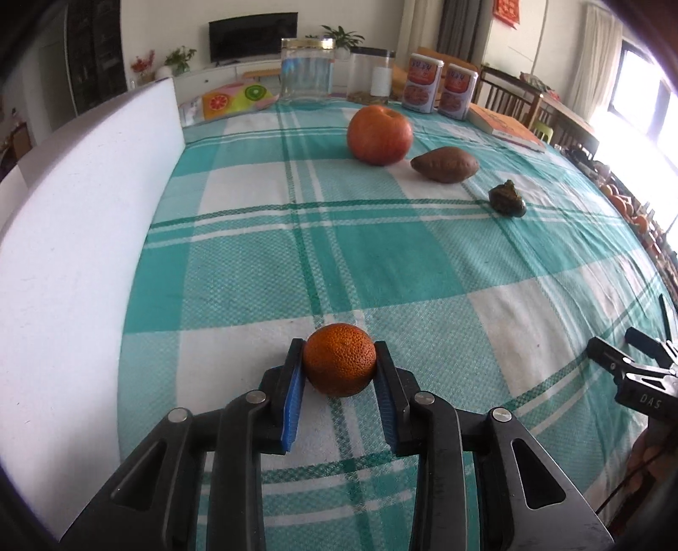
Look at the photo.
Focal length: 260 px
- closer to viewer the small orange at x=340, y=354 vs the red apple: small orange
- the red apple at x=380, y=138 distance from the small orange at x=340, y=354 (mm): 206
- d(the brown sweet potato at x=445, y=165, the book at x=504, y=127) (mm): 391
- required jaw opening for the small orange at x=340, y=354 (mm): 29
